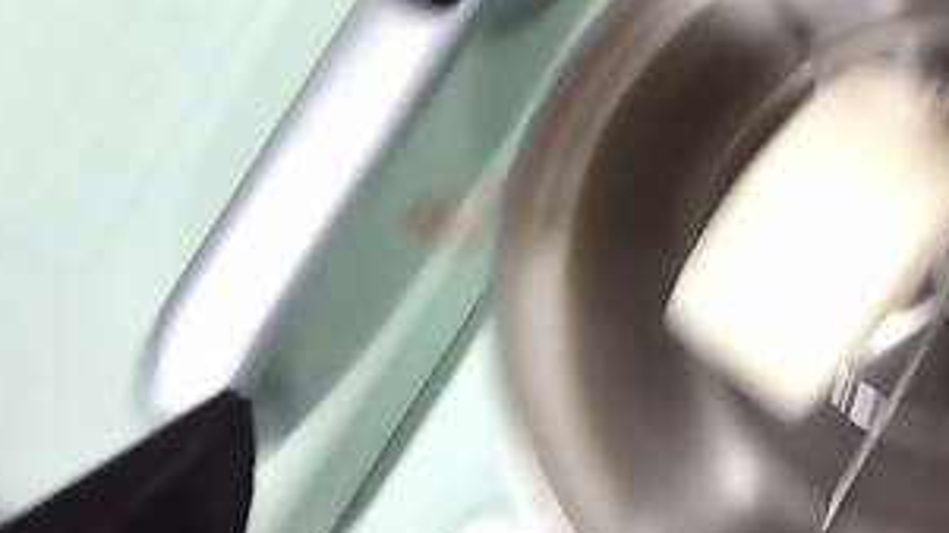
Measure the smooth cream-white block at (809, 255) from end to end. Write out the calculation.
Real size ≈ 6.5 cm
Edges: (720, 367), (942, 89)
Size in pixels = sqrt((942 - 720)^2 + (367 - 89)^2) = 356 px
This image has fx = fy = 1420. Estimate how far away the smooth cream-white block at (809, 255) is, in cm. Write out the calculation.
Depth = focal length * real size / size in pixels = 1420 * 6.5 / 356 = 25.9 cm
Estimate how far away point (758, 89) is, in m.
0.253
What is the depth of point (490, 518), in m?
0.326
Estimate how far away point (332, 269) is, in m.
0.293
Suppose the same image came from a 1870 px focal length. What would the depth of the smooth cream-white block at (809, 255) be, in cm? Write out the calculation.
Depth = focal length * real size / size in pixels = 1870 * 6.5 / 356 = 34.1 cm
